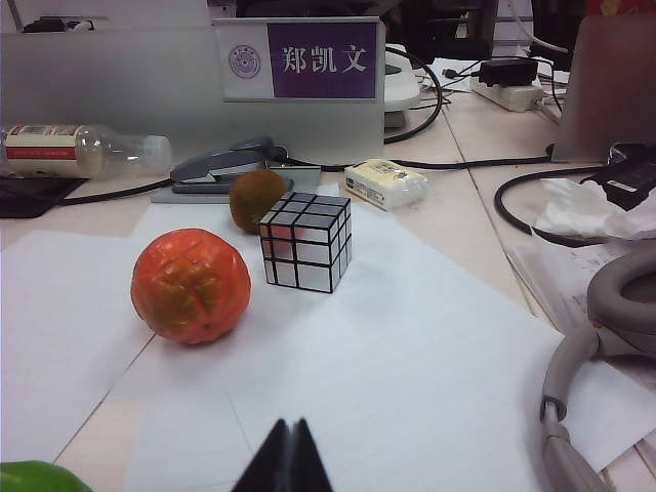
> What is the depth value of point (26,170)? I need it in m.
Point (26,170) is at a depth of 0.559 m.
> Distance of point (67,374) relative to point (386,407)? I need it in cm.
Between point (386,407) and point (67,374), the distance is 20.5 cm.
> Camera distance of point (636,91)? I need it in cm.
The distance between the lens and point (636,91) is 52.5 cm.
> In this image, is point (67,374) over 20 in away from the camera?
nope
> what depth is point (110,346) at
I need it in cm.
The range from the camera to point (110,346) is 32.3 cm.
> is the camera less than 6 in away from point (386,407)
nope
